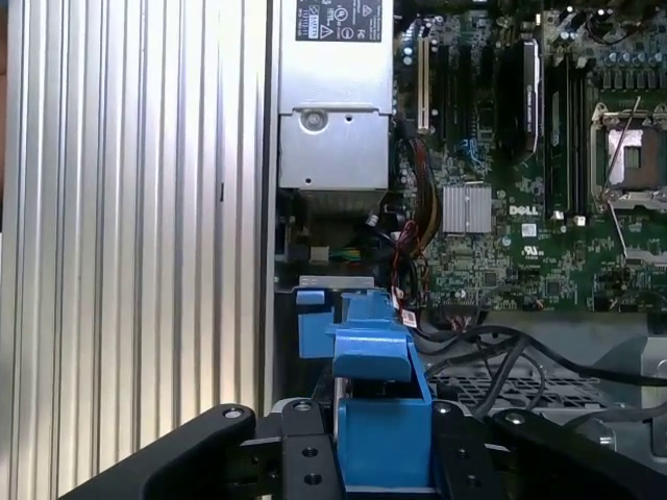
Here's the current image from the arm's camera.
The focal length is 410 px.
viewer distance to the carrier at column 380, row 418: 0.108 m
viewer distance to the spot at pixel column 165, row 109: 0.402 m
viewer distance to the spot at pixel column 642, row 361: 0.297 m
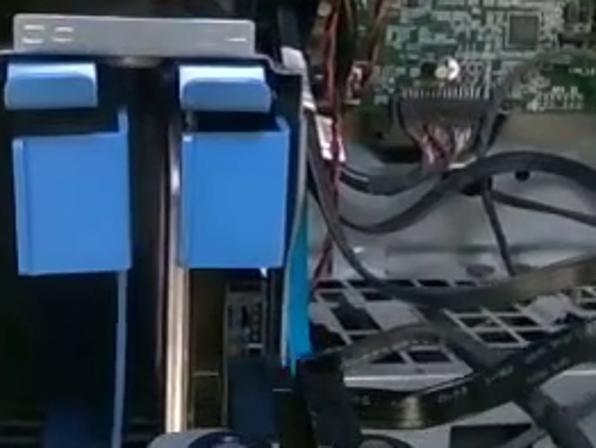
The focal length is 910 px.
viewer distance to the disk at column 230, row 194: 0.170 m
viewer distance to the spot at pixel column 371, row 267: 0.327 m
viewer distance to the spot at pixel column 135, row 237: 0.179 m
